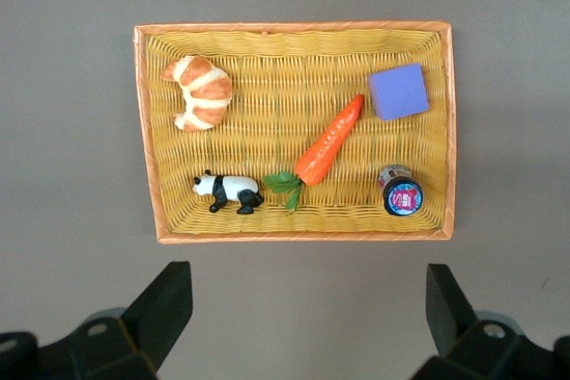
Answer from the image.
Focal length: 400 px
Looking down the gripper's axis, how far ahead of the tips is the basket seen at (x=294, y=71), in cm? Roughly 40.6 cm
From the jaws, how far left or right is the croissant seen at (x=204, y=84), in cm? 15.6 cm to the left
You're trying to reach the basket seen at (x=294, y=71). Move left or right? Left
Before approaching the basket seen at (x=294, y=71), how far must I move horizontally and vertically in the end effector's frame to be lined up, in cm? 4.5 cm to the left, 11.6 cm up
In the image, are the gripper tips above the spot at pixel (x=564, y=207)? No
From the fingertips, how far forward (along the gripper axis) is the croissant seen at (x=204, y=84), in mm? Roughly 358 mm
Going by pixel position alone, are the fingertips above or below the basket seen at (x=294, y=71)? Below
